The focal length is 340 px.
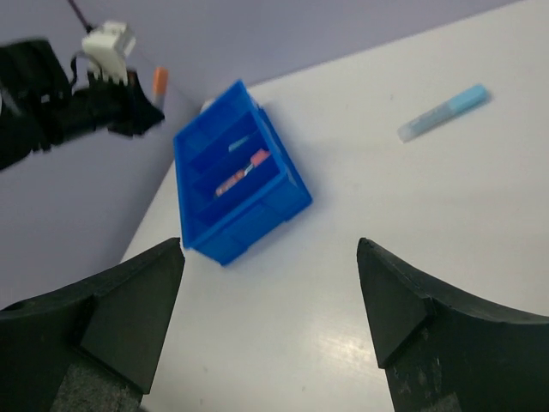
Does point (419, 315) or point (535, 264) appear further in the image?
point (535, 264)

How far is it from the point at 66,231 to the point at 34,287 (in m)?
0.127

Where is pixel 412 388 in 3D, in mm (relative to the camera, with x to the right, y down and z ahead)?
(34, 48, 86)

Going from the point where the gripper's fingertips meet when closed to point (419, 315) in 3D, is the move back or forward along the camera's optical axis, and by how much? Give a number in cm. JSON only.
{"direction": "back", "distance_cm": 6.7}

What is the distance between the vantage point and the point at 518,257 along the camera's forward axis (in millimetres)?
324

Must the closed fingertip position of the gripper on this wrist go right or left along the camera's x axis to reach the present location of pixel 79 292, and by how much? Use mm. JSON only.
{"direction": "left", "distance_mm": 46}

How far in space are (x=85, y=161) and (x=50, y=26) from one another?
0.295 metres

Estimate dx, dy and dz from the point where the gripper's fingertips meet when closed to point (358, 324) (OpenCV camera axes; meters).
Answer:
(0.092, 0.119, 0.232)

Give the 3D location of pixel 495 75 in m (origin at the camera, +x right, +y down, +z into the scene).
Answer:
(0.286, -0.171, 0.446)

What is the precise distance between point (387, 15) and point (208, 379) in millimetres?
647

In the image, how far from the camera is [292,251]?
1.616 ft

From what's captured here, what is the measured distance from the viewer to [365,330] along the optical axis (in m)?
0.373

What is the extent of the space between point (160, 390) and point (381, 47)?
69.0 centimetres

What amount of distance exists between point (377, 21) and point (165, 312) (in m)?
0.629

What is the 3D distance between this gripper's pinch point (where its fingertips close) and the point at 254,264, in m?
0.384

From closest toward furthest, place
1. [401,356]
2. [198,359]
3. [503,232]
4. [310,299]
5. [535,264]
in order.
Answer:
[401,356] < [535,264] < [503,232] < [310,299] < [198,359]

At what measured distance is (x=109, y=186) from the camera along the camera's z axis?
804 mm

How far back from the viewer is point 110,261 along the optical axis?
801 mm

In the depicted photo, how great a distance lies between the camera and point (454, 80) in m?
0.483

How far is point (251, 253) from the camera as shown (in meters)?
0.539

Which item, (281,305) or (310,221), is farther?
(310,221)

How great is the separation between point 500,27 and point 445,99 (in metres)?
0.140

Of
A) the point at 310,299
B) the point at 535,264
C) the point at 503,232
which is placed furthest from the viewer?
the point at 310,299

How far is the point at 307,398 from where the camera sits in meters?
0.370

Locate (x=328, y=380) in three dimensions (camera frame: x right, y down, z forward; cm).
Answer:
(5.2, 19.4, 36.7)

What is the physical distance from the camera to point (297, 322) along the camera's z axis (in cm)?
42.8

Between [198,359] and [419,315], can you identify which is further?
[198,359]
